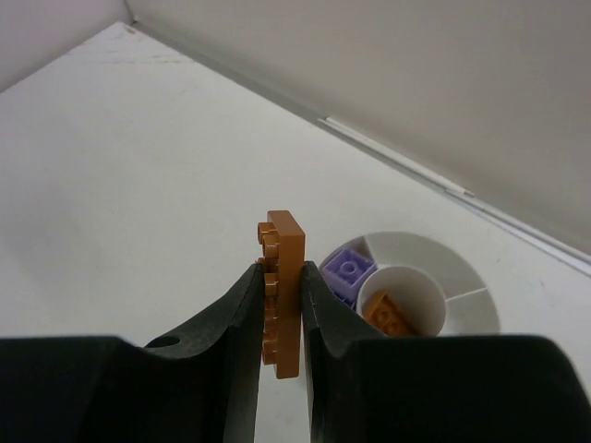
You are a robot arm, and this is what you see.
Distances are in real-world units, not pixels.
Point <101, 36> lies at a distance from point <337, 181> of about 58.6 cm.
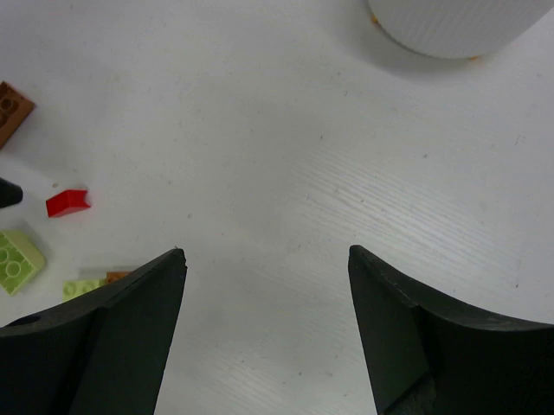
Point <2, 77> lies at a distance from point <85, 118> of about 9.6 cm.
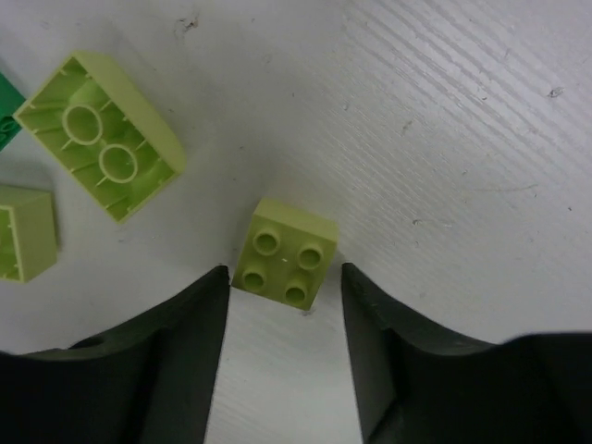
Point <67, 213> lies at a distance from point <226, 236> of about 6.7 cm.
